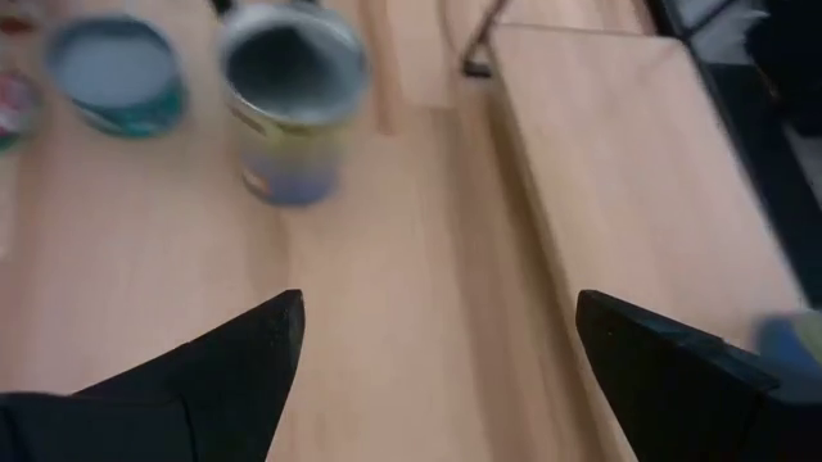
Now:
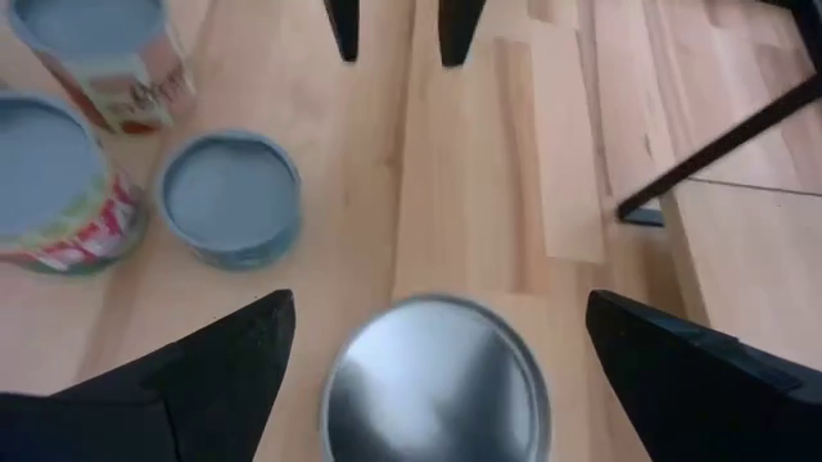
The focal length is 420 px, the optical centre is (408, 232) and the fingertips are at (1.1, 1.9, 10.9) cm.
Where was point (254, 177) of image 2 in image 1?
[135, 52]
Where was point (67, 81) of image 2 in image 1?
out of view
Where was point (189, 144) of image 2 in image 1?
[67, 24]
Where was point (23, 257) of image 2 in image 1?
out of view
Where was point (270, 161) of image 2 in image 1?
[146, 38]
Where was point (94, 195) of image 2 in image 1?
out of view
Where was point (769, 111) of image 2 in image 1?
out of view
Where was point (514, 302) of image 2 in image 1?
[380, 139]
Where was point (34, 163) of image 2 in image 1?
out of view
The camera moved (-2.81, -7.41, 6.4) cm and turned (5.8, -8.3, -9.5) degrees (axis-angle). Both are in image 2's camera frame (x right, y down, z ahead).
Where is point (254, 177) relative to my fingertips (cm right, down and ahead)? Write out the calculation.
In image 1: (135, 52)
Lens distortion: small
Without the rotation = (135, 52) rotated by (-5.8, 8.3, 9.5) degrees = (248, 78)
Shift in y = 78 − 177 = -99 px
Pixels from centre = 78 − 232 = -154 px
Depth = (focal length × move down − pixels from centre × move ahead) ÷ shift = (420 × (-7.41) − (-154) × 6.4) ÷ (-99) = (-3112.2 − (-985.6)) ÷ (-99) = -2126.6 ÷ (-99) = 21.5 cm
Right of the camera = (x − centre x) × depth ÷ focal length = (254 − 408) × 21.5 ÷ 420 = -7.9 cm
Down from the camera = (y − centre y) × depth ÷ focal length = (177 − 232) × 21.5 ÷ 420 = -2.8 cm
From the fingertips = (right, down, depth) − fingertips = (-7.9, -2.8, 21.5) − (1.1, 1.9, 10.9) = (-9.0, -4.7, 10.6) cm
If I closed now, would that point be between the fingertips? no
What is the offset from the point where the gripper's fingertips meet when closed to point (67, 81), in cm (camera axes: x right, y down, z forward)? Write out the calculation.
In image 1: out of view, so can't triangulate
Estimated depth ≈ 19.4 cm
Right of the camera ≈ -16.0 cm
Down from the camera ≈ -7.1 cm
From the fingertips = (right, down, depth) − fingertips = (-16.0, -7.1, 19.4) − (1.1, 1.9, 10.9) = (-17.1, -9.0, 8.5) cm
If I closed now, would that point be between the fingertips? no
